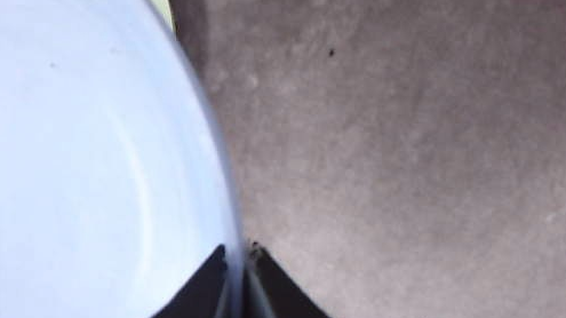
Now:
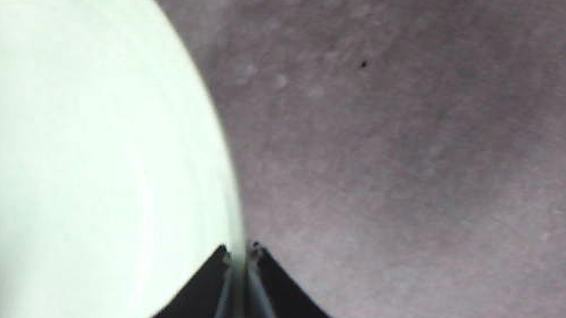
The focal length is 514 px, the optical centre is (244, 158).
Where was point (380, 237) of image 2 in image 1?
[369, 235]
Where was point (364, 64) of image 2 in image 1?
[331, 53]
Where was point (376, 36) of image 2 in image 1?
[340, 21]
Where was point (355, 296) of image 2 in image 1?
[351, 300]
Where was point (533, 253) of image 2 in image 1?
[538, 238]
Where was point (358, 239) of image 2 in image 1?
[347, 239]
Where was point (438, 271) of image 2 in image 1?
[435, 267]
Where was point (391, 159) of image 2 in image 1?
[371, 150]
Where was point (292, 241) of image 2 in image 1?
[282, 247]
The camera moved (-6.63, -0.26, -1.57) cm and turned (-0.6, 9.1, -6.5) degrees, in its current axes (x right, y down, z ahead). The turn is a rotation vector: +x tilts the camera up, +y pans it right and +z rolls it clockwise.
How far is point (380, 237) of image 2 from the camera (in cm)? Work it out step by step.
In image 1: (369, 235)
Lens distortion: small
Corrected for the turn = (369, 235) rotated by (0.6, -9.1, 6.5) degrees = (276, 236)
Parallax in x = 276 - 380 = -104 px
Pixels from centre = 276 - 244 = 32 px
Depth = (focal length * move right - pixels from centre * move ahead) / parallax = (514 * (-6.63) - 32 * (-1.57)) / (-104) = (-3407.82 - (-50.24)) / (-104) = -3357.58 / (-104) = 32.3 cm
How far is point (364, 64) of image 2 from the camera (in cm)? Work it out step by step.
In image 1: (331, 53)
Lens distortion: small
Corrected for the turn = (331, 53) rotated by (0.6, -9.1, 6.5) degrees = (260, 55)
Parallax in x = 260 - 364 = -104 px
Pixels from centre = 260 - 244 = 16 px
Depth = (focal length * move right - pixels from centre * move ahead) / parallax = (514 * (-6.63) - 16 * (-1.57)) / (-104) = (-3407.82 - (-25.12)) / (-104) = -3382.7 / (-104) = 32.5 cm
